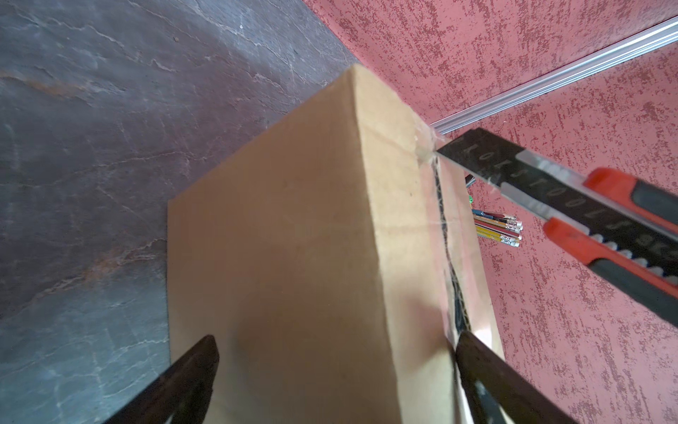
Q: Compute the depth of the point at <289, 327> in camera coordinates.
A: 0.08m.
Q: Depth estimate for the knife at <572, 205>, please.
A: 0.09m.
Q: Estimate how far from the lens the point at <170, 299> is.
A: 0.15m.
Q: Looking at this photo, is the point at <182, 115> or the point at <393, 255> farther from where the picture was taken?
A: The point at <182, 115>.
